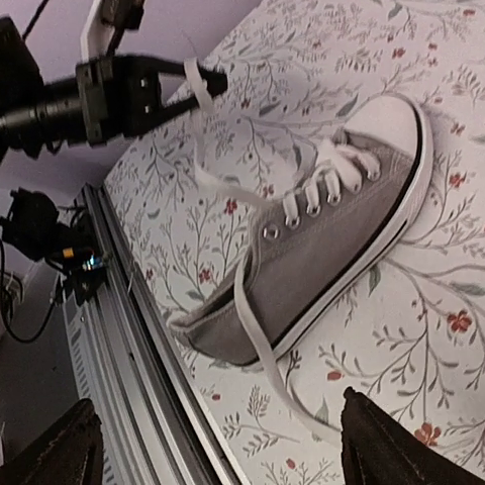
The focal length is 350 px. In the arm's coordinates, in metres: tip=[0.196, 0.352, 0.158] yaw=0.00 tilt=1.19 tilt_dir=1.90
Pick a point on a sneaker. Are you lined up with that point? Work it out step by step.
Sneaker: at (317, 236)
Where the gripper would land if lowered straight down: (366, 423)
Gap right in the picture ~ 0.006 m (measured parallel to the ground, though from here the point appears left of the landing spot)
Gap up in the picture ~ 0.116 m
Picture right, in the arm's axes = (cos(yaw), sin(yaw)) = (cos(0.00), sin(0.00)) = (1.000, 0.000)
Picture up, in the arm's axes = (-sin(yaw), cos(yaw)) = (0.000, 1.000)
Move = gap right * picture right + gap up * picture up = 0.006 * (1.000, 0.000) + 0.116 * (0.000, 1.000) = (0.006, 0.116) m
Goal = tip + move = (0.196, 0.352) + (0.006, 0.116) = (0.202, 0.468) m
Distance to move = sqrt(0.006**2 + 0.116**2) = 0.116 m
Lined up (within 0.02 m)? 0.116 >= 0.02, so no
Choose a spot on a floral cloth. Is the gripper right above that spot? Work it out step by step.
Floral cloth: at (433, 333)
Where the gripper would land if lowered straight down: (366, 423)
Gap right in the picture ~ 0.055 m
Gap up in the picture ~ 0.045 m
Picture right, in the arm's axes = (cos(yaw), sin(yaw)) = (cos(0.00), sin(0.00)) = (1.000, 0.000)
Picture up, in the arm's axes = (-sin(yaw), cos(yaw)) = (0.000, 1.000)
Move = gap right * picture right + gap up * picture up = 0.055 * (1.000, 0.000) + 0.045 * (0.000, 1.000) = (0.055, 0.045) m
Goal = tip + move = (0.196, 0.352) + (0.055, 0.045) = (0.251, 0.397) m
Distance to move = sqrt(0.055**2 + 0.045**2) = 0.071 m
Lined up (within 0.02 m)? 0.071 >= 0.02, so no
